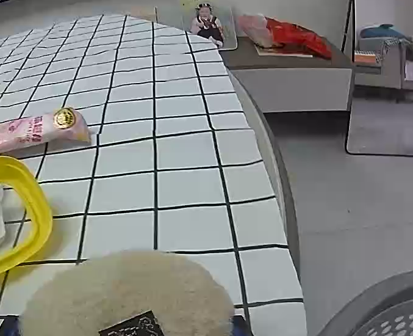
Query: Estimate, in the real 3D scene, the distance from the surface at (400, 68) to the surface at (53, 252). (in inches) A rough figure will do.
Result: 60 inches.
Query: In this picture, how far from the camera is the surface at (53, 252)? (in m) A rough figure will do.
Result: 0.21 metres.
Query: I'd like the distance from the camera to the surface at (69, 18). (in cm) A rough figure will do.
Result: 131 centimetres.
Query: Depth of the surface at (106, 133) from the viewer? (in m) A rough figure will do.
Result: 0.31 metres.
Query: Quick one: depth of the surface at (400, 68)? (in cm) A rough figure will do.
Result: 135 centimetres.
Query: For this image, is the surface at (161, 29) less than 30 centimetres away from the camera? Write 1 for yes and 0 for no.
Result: 0
